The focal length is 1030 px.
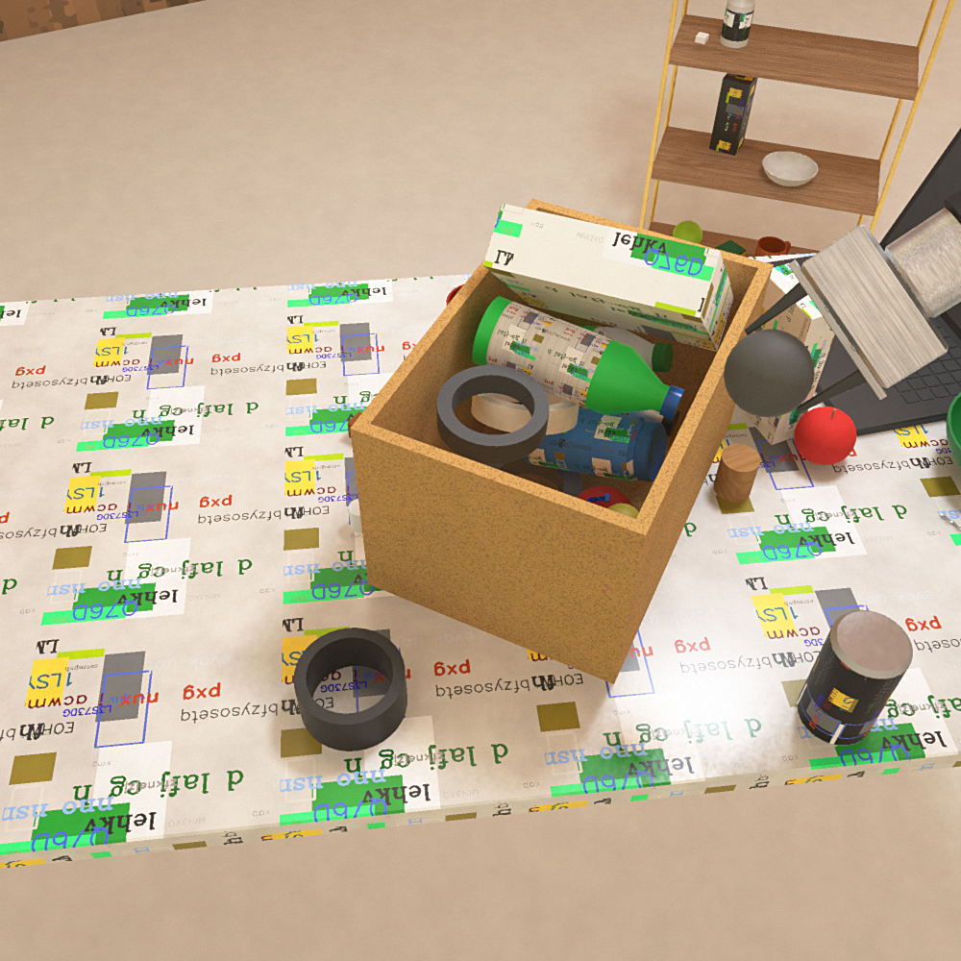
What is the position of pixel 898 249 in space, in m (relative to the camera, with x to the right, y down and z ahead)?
(0.293, -0.162, 0.719)

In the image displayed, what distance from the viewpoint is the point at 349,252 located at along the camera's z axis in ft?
9.15

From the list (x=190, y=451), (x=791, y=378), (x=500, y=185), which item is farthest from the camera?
(x=500, y=185)

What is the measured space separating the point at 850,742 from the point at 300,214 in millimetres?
2384

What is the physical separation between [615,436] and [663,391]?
0.247 feet

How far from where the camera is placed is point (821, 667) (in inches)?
34.06

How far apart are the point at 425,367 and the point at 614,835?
3.561 ft

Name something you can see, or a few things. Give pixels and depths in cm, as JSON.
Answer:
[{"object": "can", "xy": [853, 677], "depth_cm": 82.9}]

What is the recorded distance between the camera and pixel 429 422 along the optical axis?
0.99 meters

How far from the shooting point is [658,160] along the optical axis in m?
2.56

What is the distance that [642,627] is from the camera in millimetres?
989

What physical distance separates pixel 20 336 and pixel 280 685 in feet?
2.02

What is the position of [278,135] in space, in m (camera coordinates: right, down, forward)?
(-0.629, -1.074, 3.190)

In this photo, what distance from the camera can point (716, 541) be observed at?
1.06m

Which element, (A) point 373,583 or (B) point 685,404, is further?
(B) point 685,404

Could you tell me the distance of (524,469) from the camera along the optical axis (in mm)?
1111

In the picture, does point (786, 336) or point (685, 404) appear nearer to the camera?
point (786, 336)

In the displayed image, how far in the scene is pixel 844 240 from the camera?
73.0cm
